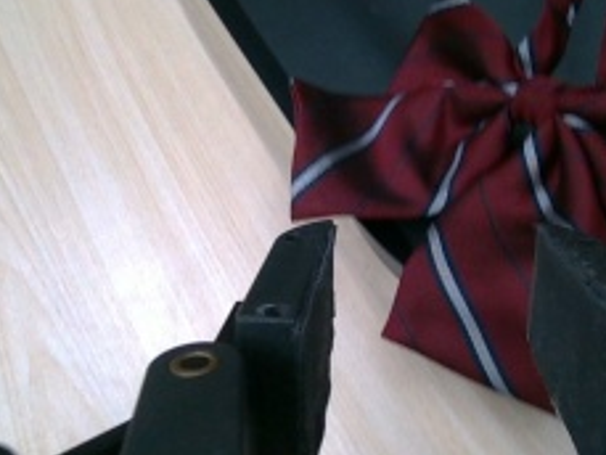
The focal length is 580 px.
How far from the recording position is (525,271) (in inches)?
6.52

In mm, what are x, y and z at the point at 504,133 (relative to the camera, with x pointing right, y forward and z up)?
(68, 187, 32)

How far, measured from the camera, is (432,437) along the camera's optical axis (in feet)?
0.62

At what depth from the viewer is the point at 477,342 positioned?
0.17m

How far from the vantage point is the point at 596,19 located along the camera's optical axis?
0.722 ft

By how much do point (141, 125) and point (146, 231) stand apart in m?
0.05

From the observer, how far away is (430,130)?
0.20 m

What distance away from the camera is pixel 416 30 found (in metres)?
0.24

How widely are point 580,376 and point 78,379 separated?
0.20 meters

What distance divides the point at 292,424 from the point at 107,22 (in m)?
0.26

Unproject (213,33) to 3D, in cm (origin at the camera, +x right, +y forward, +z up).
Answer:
(-4.0, 26.9, 8.9)

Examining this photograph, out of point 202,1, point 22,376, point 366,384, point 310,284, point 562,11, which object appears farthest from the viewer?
point 202,1

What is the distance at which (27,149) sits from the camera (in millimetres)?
272

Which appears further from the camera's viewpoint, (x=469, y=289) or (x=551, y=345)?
(x=469, y=289)

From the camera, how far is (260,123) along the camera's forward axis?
24.6 centimetres

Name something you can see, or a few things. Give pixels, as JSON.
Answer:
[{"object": "bow tie", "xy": [519, 141]}]

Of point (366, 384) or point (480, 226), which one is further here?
point (366, 384)

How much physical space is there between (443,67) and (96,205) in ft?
0.50
